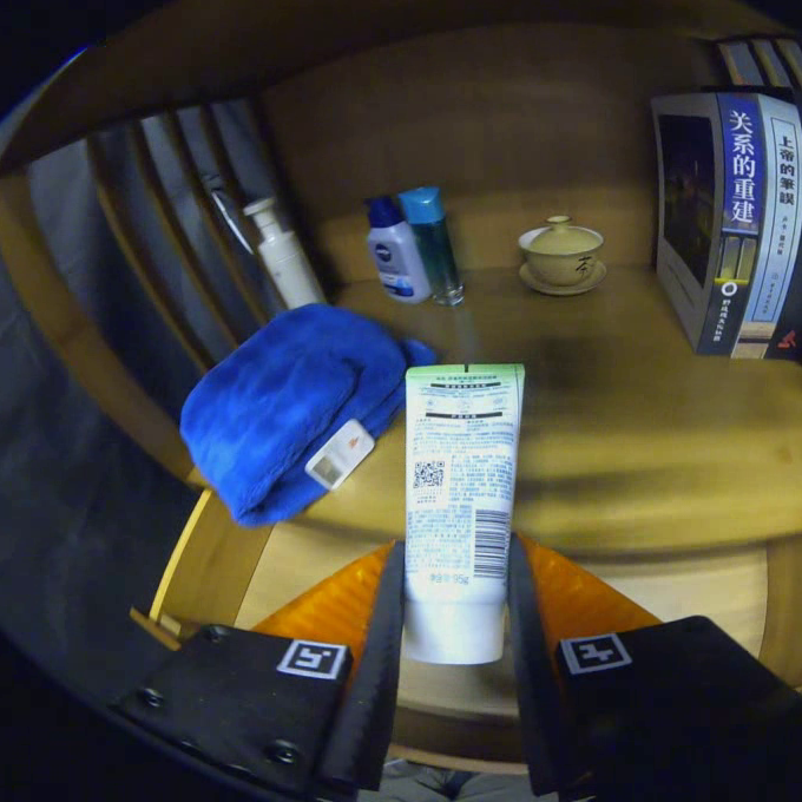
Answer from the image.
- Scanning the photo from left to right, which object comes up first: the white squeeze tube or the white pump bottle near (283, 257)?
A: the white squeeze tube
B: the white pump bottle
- B
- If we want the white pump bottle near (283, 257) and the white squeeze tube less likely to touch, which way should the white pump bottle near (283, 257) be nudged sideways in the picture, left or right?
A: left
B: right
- A
